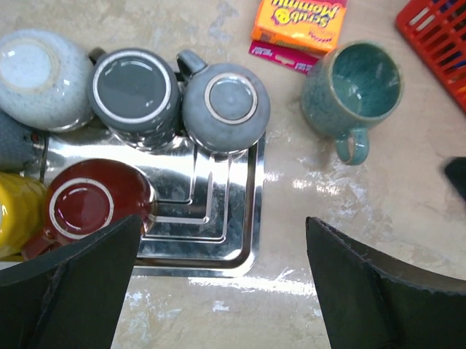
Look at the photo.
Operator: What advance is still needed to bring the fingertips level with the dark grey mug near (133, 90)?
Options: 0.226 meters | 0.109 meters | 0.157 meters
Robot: 0.157 meters
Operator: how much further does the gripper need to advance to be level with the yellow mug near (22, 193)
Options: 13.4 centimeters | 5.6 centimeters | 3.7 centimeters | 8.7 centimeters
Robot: 8.7 centimeters
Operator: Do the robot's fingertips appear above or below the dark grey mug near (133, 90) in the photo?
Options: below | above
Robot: below
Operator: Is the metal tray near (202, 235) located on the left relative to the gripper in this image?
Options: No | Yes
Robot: Yes
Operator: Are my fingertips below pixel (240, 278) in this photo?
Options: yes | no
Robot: no
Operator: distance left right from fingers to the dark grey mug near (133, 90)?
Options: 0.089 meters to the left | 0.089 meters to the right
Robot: 0.089 meters to the left
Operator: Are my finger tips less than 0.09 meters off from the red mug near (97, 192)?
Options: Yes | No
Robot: No
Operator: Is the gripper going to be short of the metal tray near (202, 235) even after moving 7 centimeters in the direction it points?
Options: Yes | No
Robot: Yes
